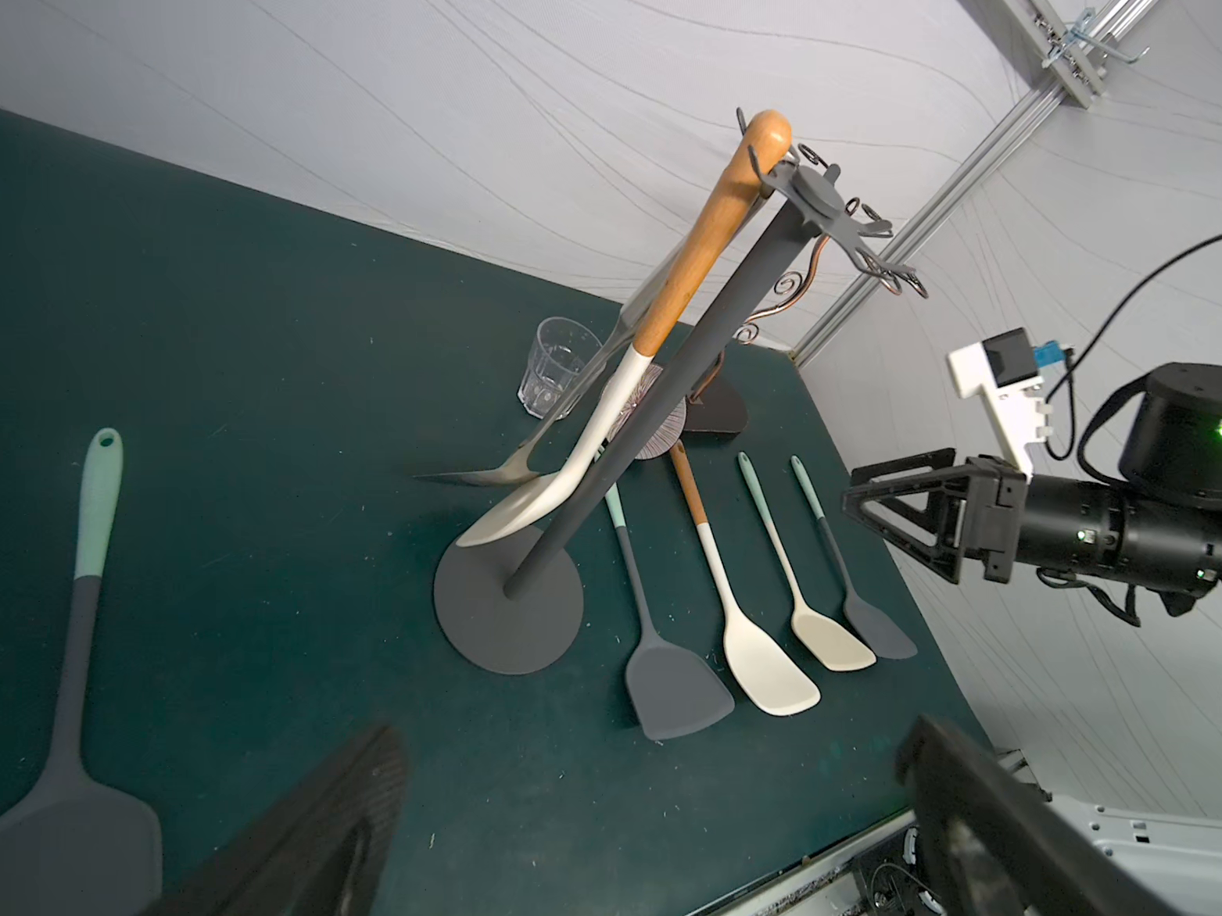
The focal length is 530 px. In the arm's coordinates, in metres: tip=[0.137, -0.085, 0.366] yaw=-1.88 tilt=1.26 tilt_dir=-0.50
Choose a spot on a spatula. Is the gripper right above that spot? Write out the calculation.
Spatula: at (59, 871)
Where the gripper would land: (363, 898)
Gap right in the image ≈ -0.149 m
Gap up in the image ≈ 0.005 m
Image right, in the arm's axes = (cos(yaw), sin(yaw)) = (cos(-1.88), sin(-1.88)) = (-0.304, -0.953)
Image up, in the arm's axes = (-sin(yaw), cos(yaw)) = (0.953, -0.304)
Move = gap right · image right + gap up · image up = -0.149 · (-0.304, -0.953) + 0.005 · (0.953, -0.304) = (0.050, 0.140) m
Target = tip + move = (0.137, -0.085) + (0.050, 0.140) = (0.187, 0.055) m
Distance to move = √(0.050² + 0.140²) = 0.149 m
Lined up (within 0.02 m)? 0.149 ≥ 0.02, so no
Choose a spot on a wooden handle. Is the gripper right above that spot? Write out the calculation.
Wooden handle: at (768, 134)
Where the gripper would land: (363, 898)
Gap right in the image ≈ 0.025 m
Gap up in the image ≈ 0.202 m
Image right, in the arm's axes = (cos(yaw), sin(yaw)) = (cos(-1.88), sin(-1.88)) = (-0.304, -0.953)
Image up, in the arm's axes = (-sin(yaw), cos(yaw)) = (0.953, -0.304)
Move = gap right · image right + gap up · image up = 0.025 · (-0.304, -0.953) + 0.202 · (0.953, -0.304) = (0.185, -0.085) m
Target = tip + move = (0.137, -0.085) + (0.185, -0.085) = (0.322, -0.170) m
Distance to move = √(0.185² + (-0.085)²) = 0.204 m
Lined up (within 0.02 m)? 0.204 ≥ 0.02, so no
